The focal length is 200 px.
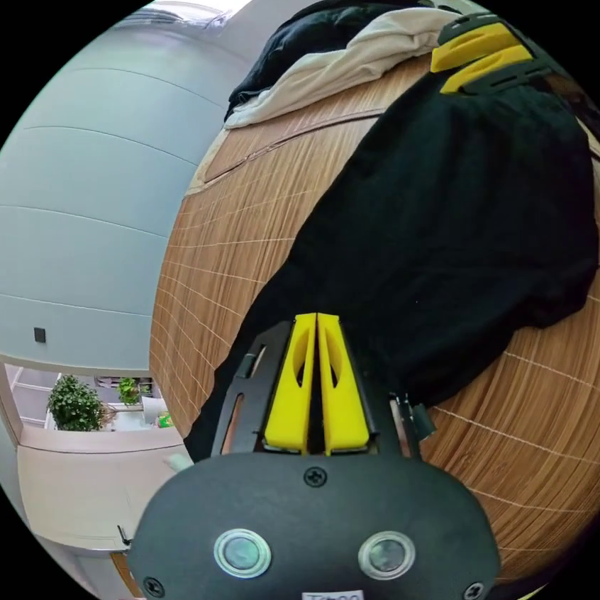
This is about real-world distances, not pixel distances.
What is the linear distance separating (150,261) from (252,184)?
57.46 inches

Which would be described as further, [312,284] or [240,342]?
[240,342]

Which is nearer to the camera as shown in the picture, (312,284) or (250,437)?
(250,437)

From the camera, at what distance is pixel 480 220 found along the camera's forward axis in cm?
13.4

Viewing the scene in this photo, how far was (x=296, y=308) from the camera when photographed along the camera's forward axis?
268 mm

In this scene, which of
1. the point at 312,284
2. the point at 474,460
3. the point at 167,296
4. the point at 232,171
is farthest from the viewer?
the point at 167,296

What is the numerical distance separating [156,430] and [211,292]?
9.182 feet

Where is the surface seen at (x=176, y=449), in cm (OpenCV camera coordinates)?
(-158.1, 176.2, 176.9)

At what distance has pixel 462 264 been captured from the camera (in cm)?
14.6

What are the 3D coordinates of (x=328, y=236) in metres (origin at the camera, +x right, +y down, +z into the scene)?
(0.034, -0.081, 0.248)

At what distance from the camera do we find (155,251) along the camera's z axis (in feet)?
4.621

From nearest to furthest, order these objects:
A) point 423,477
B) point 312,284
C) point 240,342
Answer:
point 423,477 → point 312,284 → point 240,342

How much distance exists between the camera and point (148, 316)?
1.470 metres

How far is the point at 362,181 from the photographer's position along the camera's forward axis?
228 mm

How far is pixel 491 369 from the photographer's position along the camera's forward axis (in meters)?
0.121

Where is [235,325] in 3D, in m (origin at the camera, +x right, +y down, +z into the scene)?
(-0.132, 0.049, 0.393)

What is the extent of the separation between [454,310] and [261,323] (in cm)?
25.7

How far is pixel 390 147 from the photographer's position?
0.673 feet

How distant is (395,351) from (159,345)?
3.324ft

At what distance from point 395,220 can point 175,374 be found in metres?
0.804

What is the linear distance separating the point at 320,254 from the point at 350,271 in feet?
0.163

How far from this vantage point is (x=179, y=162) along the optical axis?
4.301 ft
